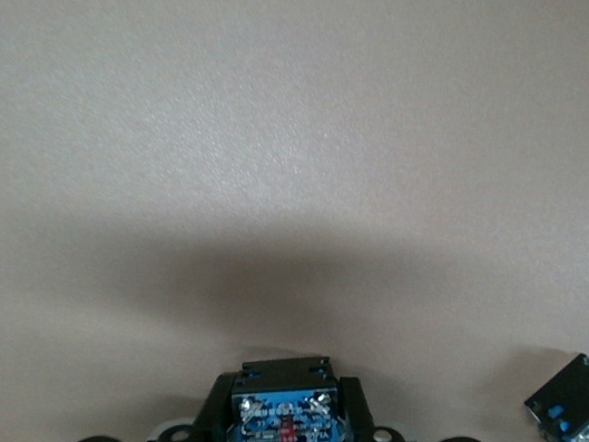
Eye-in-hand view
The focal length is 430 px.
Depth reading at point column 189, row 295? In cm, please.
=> It's 15.9 centimetres away.
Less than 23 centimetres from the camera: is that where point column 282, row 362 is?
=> Yes.
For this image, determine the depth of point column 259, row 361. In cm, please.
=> It's 16.1 centimetres away.
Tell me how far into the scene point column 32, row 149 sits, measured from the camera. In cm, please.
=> 15.3 centimetres or so.
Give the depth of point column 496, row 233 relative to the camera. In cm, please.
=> 16.7 centimetres or so.
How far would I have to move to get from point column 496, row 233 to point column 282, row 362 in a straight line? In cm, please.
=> Just about 9.8 centimetres.
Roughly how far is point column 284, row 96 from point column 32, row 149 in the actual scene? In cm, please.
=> That's roughly 8.9 centimetres.
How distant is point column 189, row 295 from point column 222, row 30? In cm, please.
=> Around 9.6 centimetres.
